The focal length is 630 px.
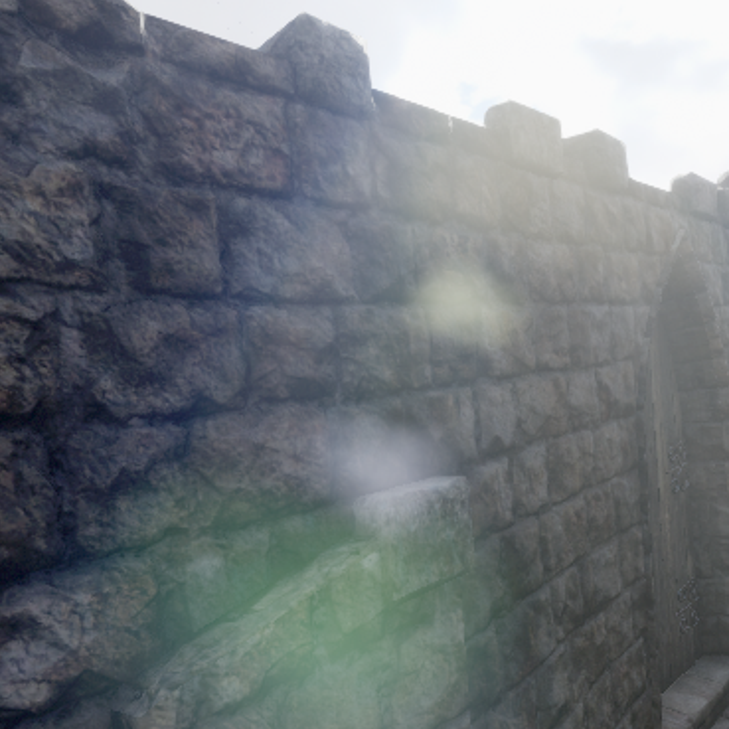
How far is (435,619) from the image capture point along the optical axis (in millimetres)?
2549

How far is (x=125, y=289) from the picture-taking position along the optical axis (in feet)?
7.12

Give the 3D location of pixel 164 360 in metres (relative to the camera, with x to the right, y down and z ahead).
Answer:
(-0.66, -0.01, 2.23)

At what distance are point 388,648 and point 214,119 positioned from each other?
2.09 m

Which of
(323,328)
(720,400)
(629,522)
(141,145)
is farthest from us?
(720,400)

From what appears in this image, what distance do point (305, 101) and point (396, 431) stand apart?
145 cm

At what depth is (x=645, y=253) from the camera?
4.85 meters

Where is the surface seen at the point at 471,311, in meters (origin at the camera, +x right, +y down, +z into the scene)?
(0.58, -0.28, 3.33)

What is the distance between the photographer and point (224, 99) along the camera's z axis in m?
2.46

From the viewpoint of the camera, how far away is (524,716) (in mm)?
3350

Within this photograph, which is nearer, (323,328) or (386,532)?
(386,532)

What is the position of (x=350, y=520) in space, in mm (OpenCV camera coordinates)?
(-46, 647, 2627)

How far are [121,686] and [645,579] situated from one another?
3940 mm

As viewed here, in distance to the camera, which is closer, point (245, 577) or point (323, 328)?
point (245, 577)

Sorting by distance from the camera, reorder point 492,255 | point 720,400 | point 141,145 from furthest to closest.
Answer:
point 720,400 → point 492,255 → point 141,145

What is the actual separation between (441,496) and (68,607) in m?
1.34

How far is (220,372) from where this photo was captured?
235 cm

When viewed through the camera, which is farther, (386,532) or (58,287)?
(386,532)

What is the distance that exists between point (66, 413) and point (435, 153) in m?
2.12

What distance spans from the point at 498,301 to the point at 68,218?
2205 millimetres

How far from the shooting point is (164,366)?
222 cm

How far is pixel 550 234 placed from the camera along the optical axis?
3906 mm

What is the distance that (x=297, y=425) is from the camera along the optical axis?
2516mm
